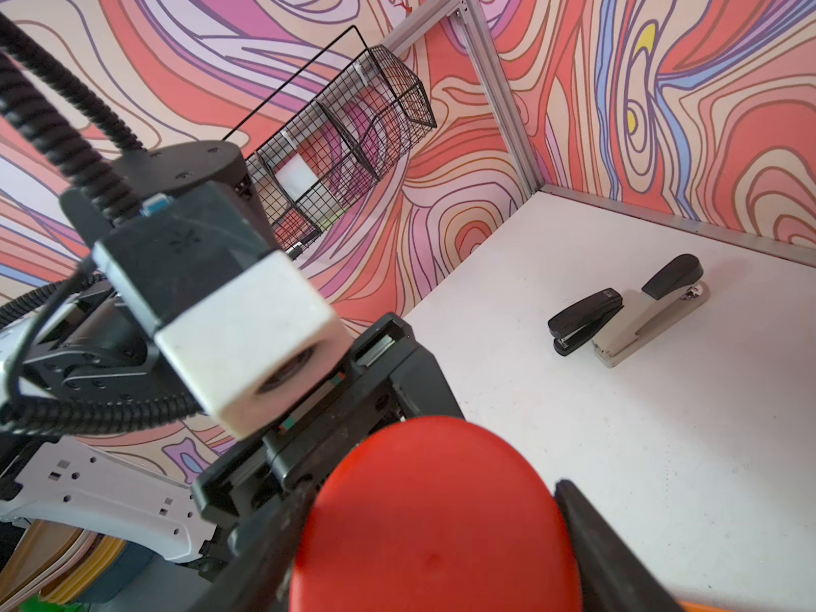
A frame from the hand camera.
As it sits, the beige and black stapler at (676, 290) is 60 millimeters tall.
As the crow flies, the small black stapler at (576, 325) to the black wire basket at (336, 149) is 480 millimeters.
